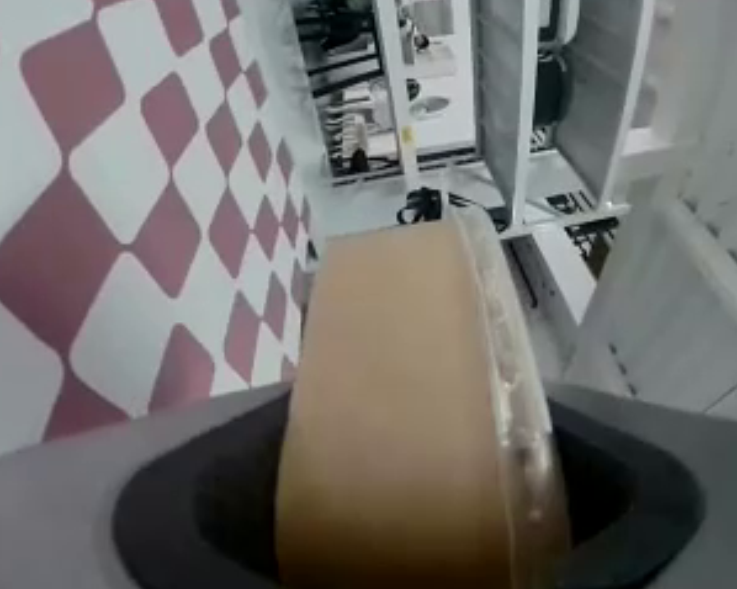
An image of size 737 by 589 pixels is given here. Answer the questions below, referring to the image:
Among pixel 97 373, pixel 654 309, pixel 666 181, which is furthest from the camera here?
pixel 654 309

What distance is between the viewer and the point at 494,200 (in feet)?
6.514

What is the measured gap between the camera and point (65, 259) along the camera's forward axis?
0.191 meters

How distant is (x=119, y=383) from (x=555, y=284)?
541.0 centimetres

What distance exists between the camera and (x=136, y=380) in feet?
0.804

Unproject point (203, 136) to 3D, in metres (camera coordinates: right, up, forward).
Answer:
(-0.183, 0.163, 0.364)

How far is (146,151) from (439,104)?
5437 mm

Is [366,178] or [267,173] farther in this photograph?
[366,178]

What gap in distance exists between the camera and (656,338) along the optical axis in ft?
9.859

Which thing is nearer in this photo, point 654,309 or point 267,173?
point 267,173

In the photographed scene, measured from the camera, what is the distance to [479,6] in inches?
50.98

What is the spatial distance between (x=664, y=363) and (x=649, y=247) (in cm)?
116.1

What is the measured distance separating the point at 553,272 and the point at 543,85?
4173mm

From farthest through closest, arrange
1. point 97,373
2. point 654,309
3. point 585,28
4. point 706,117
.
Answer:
point 654,309
point 706,117
point 585,28
point 97,373

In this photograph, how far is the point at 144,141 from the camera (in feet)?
0.871

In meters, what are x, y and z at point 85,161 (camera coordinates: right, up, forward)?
(-0.188, 0.077, 0.205)

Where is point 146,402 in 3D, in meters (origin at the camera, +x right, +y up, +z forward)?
(-0.155, -0.081, 0.251)

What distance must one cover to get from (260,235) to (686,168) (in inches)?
116.04

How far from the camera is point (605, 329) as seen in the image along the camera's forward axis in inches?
149.38

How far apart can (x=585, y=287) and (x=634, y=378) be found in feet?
4.898

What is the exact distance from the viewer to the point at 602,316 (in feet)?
11.963

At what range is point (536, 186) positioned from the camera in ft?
6.746

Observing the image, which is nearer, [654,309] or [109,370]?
[109,370]
